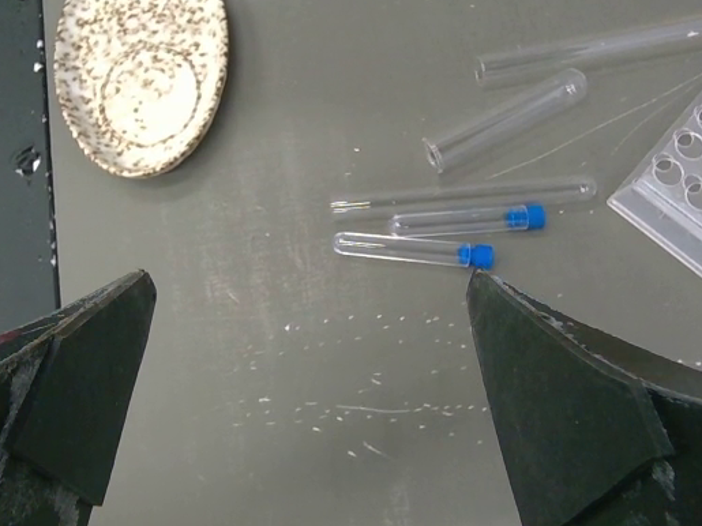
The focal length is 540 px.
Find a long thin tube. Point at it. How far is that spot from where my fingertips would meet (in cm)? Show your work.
Where the fingertips would meet: at (309, 288), depth ≈ 14.9 cm
Long thin tube: at (578, 187), depth ≈ 30.2 cm
Ahead = object depth - fingertip depth = 30.2 - 14.9 = 15.3 cm
Right of the fingertips ≈ 14.9 cm
Down from the fingertips ≈ -3.6 cm
Total distance = √(ahead² + right² + down²) = √(15.3² + 14.9² + (-3.6)²) = 21.7 cm
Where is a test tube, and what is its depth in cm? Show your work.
Position in the image: (449, 150)
Opposite edges: (428, 159), (585, 83)
Size in pixels = √((585 - 428)² + (159 - 83)²) = 174 px
True size ≈ 10.4 cm
Distance from the camera = focal length × true size / size in pixels = 540 × 10.4 / 174 = 32.3 cm
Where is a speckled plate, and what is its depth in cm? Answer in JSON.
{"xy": [142, 34], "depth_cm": 34.4}
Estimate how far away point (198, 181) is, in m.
0.33
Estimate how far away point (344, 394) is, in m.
0.29
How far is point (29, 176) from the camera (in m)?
0.33
